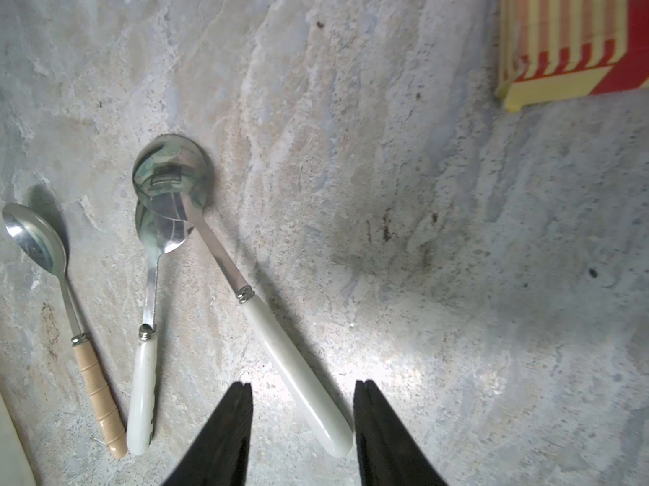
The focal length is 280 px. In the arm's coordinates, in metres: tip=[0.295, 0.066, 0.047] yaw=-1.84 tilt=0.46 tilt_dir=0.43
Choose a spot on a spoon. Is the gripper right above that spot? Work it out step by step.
Spoon: pixel (31, 230)
Going straight down, the gripper lands at: (324, 337)
Offset right in the image: about -0.187 m
Offset up in the image: about 0.041 m
Image right, in the arm's axes = (cos(yaw), sin(yaw)) = (cos(-1.84), sin(-1.84)) = (-0.266, -0.964)
Image up, in the arm's axes = (-sin(yaw), cos(yaw)) = (0.964, -0.266)
Move = offset right * image right + offset up * image up = -0.187 * (-0.266, -0.964) + 0.041 * (0.964, -0.266) = (0.089, 0.169) m
Goal = tip + move = (0.295, 0.066) + (0.089, 0.169) = (0.384, 0.235) m
Distance to move = sqrt(0.089^2 + 0.169^2) = 0.191 m
Lined up (within 0.02 m)? 0.191 >= 0.02, so no
